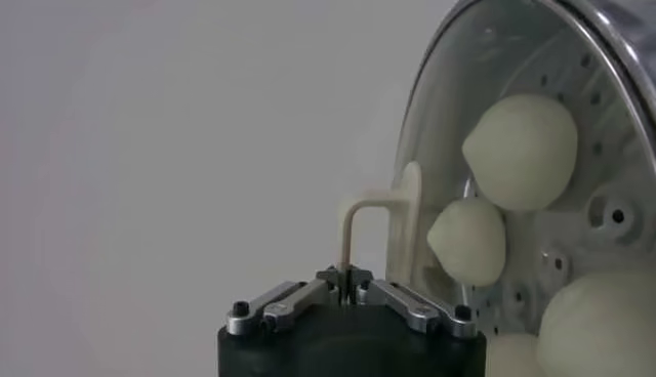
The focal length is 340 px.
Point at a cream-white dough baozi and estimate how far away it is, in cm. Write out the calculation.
Location: (520, 142)
Edge pixels: (490, 200), (558, 103)
Size in the image = sqrt((558 - 490)^2 + (200 - 103)^2) = 118 px
True size ≈ 7.0 cm
Distance = focal length * true size / size in the image = 340 * 7.0 / 118 = 20.2 cm
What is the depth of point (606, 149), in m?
0.175
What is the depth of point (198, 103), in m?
0.487
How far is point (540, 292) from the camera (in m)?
0.221
